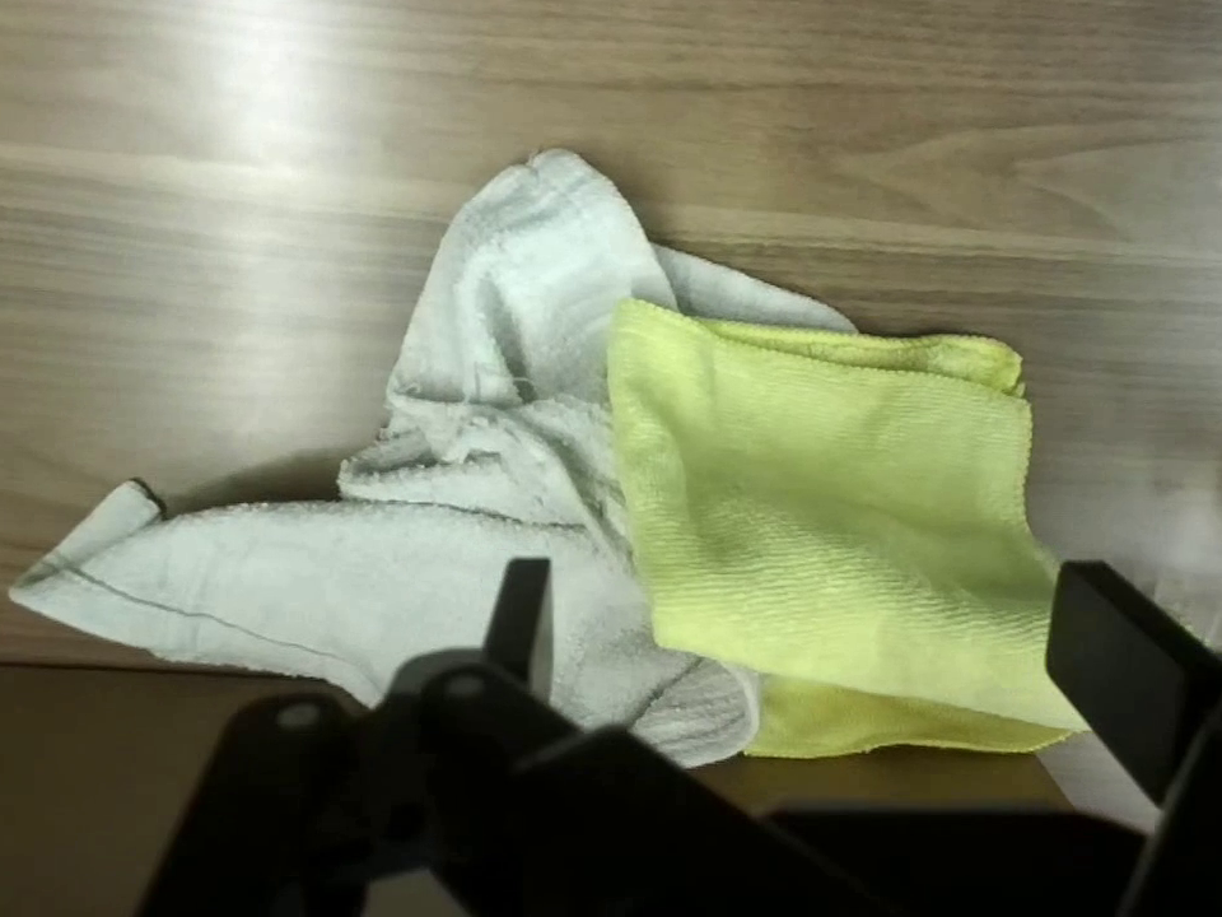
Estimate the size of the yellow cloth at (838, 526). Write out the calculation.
Actual size ≈ 15.3 cm
Endpoints: (805, 330), (875, 745)
Size in the image = sqrt((875 - 805)^2 + (745 - 330)^2) = 421 px
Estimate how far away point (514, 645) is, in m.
0.127
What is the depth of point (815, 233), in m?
0.315
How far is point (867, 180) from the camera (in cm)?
31.0
